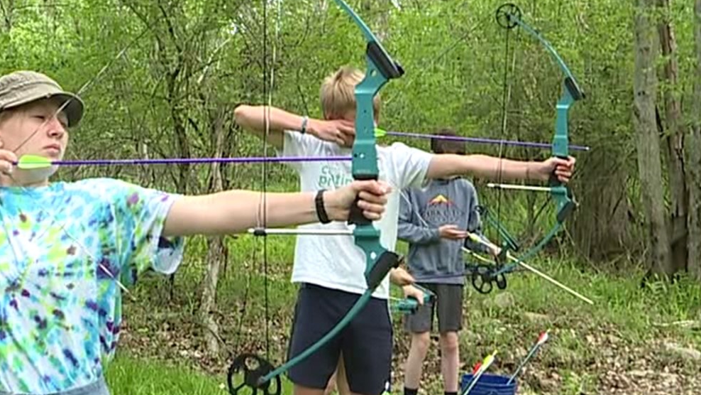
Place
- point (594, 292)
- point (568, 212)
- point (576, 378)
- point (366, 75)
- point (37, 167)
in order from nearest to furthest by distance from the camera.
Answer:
1. point (37, 167)
2. point (366, 75)
3. point (568, 212)
4. point (576, 378)
5. point (594, 292)

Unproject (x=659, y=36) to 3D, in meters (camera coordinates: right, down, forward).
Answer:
(2.79, -1.44, 8.97)

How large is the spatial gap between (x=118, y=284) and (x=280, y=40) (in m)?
4.88

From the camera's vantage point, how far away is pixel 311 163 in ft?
10.2

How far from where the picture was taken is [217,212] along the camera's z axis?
1.75m

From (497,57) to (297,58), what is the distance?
137 inches

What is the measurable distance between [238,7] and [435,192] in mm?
2217

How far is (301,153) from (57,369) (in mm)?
1570

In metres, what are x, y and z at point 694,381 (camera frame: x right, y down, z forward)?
(2.35, 1.26, 6.60)

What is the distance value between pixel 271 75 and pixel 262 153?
885 mm

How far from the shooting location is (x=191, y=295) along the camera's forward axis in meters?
7.34

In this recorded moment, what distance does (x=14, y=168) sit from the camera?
1747mm

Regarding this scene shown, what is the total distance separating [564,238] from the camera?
36.8ft

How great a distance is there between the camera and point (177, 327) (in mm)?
6957

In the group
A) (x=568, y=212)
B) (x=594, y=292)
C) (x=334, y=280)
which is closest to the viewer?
(x=334, y=280)

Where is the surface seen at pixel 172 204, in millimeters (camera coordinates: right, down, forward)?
(-329, 14, 1780)

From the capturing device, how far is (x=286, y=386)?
17.4 feet

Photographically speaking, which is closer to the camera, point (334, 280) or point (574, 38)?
point (334, 280)

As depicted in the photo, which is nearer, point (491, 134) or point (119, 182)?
point (119, 182)

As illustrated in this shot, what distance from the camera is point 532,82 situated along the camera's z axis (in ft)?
32.4

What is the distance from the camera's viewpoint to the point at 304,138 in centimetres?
311

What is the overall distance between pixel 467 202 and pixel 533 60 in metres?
5.29

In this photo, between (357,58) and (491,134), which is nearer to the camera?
(357,58)
